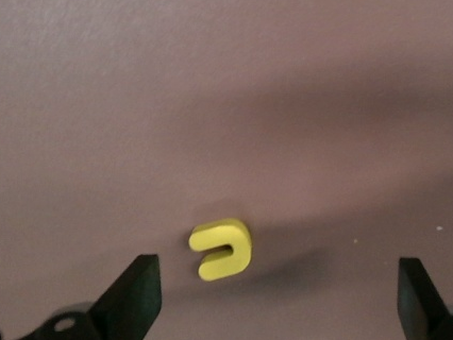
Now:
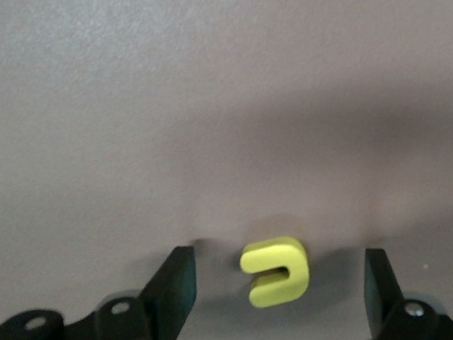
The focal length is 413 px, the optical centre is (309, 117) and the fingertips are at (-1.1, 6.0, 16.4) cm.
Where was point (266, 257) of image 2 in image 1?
[212, 237]
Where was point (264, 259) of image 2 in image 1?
[211, 238]
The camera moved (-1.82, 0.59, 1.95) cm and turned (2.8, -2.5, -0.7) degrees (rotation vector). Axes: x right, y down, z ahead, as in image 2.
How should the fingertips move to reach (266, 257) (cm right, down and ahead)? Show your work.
Match in image 1: (212, 237)
Lens distortion: small
Corrected for the turn = (212, 237) rotated by (-2.8, 2.5, 0.7) degrees = (228, 257)
Parallax in x = 228 - 266 = -38 px
Pixels from centre = 228 - 309 = -81 px
Depth = (focal length * move right - pixels from centre * move ahead) / parallax = (413 * (-1.82) - (-81) * 1.95) / (-38) = (-751.66 - (-157.95)) / (-38) = -593.71 / (-38) = 15.6 cm
Right of the camera = (x - centre x) * depth / focal length = (266 - 309) * 15.6 / 413 = -1.6 cm
Down from the camera = (y - centre y) * depth / focal length = (257 - 117) * 15.6 / 413 = 5.3 cm
From the fingertips = (right, down, depth) - fingertips = (-1.6, 5.3, 15.6) - (-1.1, 6.0, 16.4) = (-0.5, -0.7, -0.8) cm
Between the fingers? yes
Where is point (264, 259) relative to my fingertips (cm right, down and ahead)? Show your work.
Match in image 1: (211, 238)
Lens distortion: small
Corrected for the turn = (211, 238) rotated by (-2.8, 2.5, 0.7) degrees = (227, 258)
Parallax in x = 227 - 264 = -37 px
Pixels from centre = 227 - 309 = -82 px
Depth = (focal length * move right - pixels from centre * move ahead) / parallax = (413 * (-1.82) - (-82) * 1.95) / (-37) = (-751.66 - (-159.9)) / (-37) = -591.76 / (-37) = 16.0 cm
Right of the camera = (x - centre x) * depth / focal length = (264 - 309) * 16.0 / 413 = -1.7 cm
Down from the camera = (y - centre y) * depth / focal length = (259 - 117) * 16.0 / 413 = 5.5 cm
From the fingertips = (right, down, depth) - fingertips = (-1.7, 5.5, 16.0) - (-1.1, 6.0, 16.4) = (-0.6, -0.5, -0.4) cm
Between the fingers? yes
